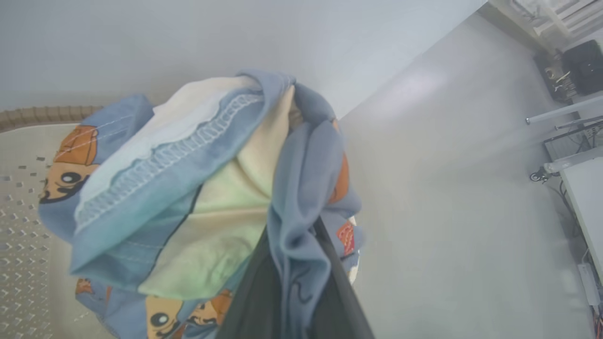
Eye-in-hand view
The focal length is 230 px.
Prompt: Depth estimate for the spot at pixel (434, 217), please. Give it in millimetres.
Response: It's roughly 557 millimetres from the lens.

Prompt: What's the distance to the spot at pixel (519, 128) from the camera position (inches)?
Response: Approximately 40.2 inches.

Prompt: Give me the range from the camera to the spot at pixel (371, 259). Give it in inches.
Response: Its depth is about 17.0 inches.

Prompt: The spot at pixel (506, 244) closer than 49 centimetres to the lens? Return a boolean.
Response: false

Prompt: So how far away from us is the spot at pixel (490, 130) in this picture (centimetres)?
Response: The depth is 87.2 centimetres.

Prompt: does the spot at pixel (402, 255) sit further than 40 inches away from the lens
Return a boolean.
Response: false

